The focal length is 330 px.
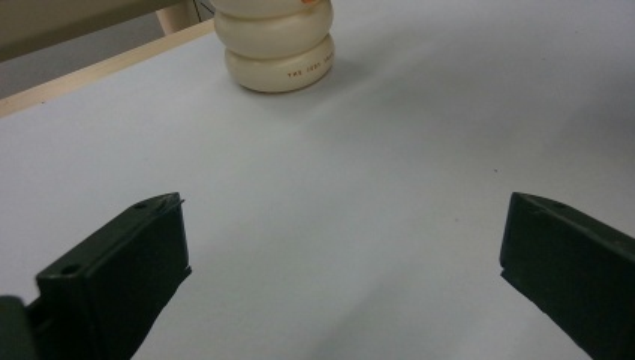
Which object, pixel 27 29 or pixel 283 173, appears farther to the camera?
pixel 27 29

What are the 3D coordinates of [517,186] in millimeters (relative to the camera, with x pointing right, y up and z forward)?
(129, -4, 209)

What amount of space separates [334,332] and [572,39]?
370mm

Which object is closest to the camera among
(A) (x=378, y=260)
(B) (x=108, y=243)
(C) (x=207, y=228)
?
(B) (x=108, y=243)

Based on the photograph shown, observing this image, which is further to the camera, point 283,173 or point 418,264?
point 283,173

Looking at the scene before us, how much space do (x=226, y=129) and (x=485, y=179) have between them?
198 millimetres

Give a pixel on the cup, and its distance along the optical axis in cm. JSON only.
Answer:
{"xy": [276, 45], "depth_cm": 25.6}

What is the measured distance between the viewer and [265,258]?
0.613 feet

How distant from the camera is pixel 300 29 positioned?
0.253 m

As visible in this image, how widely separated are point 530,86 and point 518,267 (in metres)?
0.259

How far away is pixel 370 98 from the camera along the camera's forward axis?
0.928ft

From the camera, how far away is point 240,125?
0.888 ft

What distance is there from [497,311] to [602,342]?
0.344 feet

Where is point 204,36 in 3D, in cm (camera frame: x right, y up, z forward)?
(-13.6, 17.2, 38.7)

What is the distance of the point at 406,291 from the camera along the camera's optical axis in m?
0.169

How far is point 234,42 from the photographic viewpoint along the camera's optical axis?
10.24 inches

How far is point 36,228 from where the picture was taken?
21.2 centimetres

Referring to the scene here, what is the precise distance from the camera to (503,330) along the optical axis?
15.3 cm
